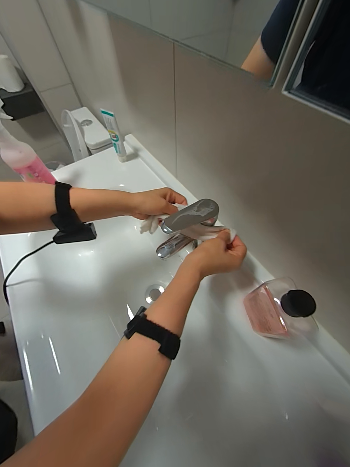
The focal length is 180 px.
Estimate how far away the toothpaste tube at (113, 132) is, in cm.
55.8
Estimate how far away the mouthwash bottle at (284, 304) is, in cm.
27.8
